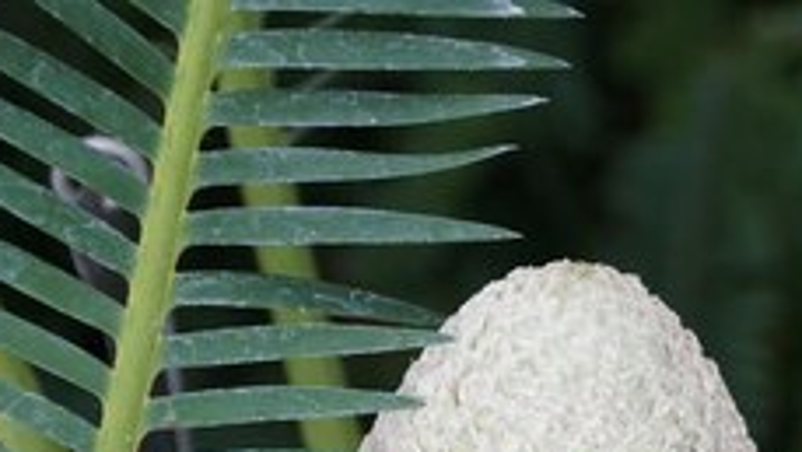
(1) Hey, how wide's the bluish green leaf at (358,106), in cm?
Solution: 0.9 centimetres
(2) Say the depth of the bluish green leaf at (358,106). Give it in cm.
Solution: 120.5 centimetres
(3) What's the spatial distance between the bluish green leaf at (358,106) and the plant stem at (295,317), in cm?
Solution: 25.0 centimetres
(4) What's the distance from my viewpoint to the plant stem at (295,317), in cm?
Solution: 145.1 centimetres
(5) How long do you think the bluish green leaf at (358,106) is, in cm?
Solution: 9.0 centimetres
